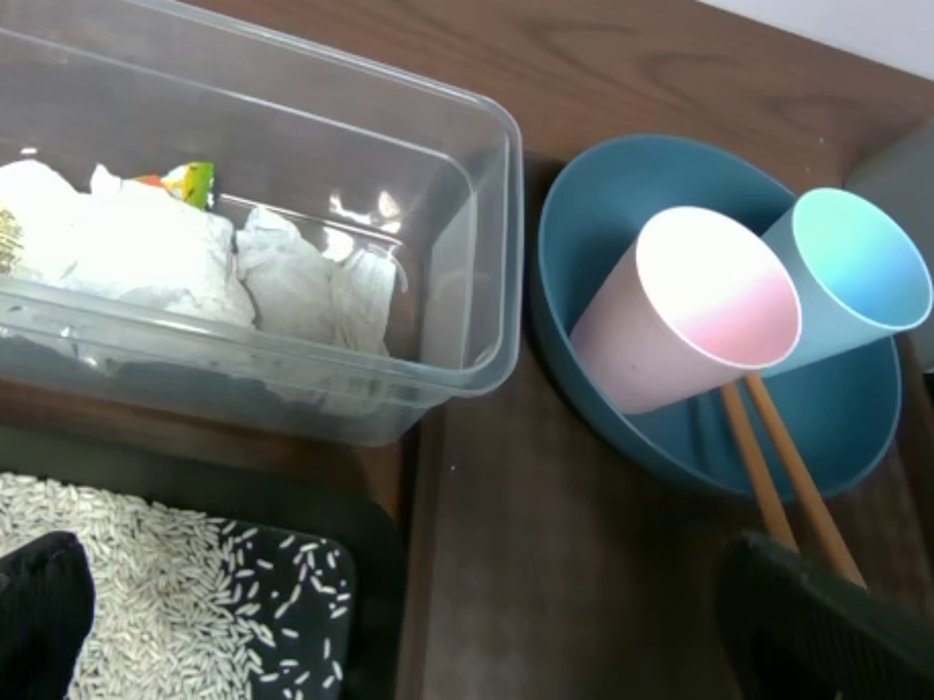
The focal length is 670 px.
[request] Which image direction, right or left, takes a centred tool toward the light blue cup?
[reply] right
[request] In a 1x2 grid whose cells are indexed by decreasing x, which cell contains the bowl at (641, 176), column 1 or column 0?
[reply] column 0
